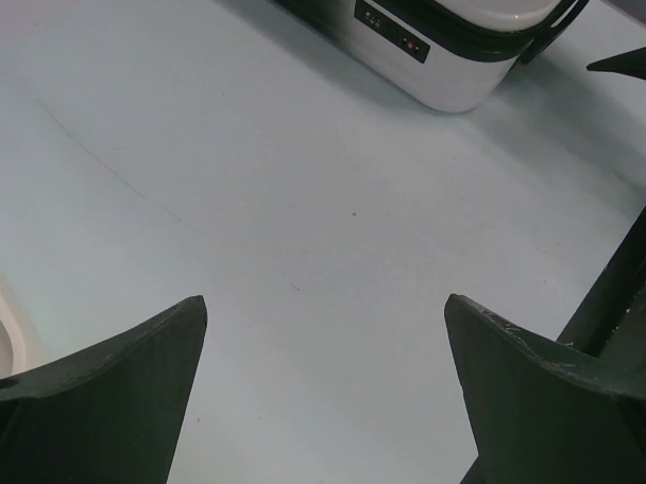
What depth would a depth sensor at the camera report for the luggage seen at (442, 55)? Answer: Approx. 43.3 cm
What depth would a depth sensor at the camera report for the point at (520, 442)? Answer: Approx. 9.0 cm
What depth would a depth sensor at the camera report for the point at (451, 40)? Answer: Approx. 40.3 cm
